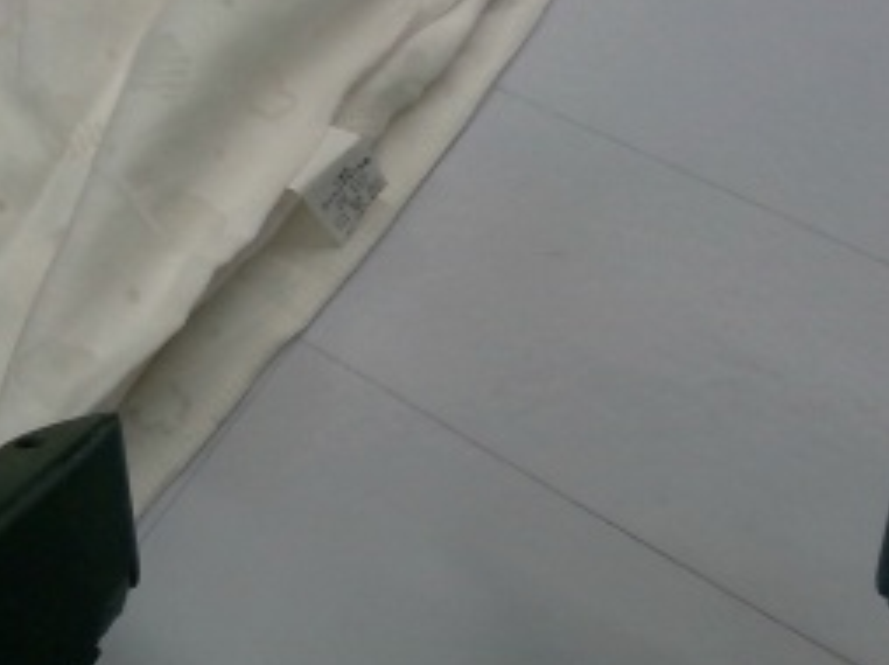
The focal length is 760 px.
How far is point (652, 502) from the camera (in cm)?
16.6
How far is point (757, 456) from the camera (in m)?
0.17
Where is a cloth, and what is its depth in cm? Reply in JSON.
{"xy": [8, 246], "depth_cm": 16.2}
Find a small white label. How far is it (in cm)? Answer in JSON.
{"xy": [337, 183], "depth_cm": 17.7}
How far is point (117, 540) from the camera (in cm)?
8.7
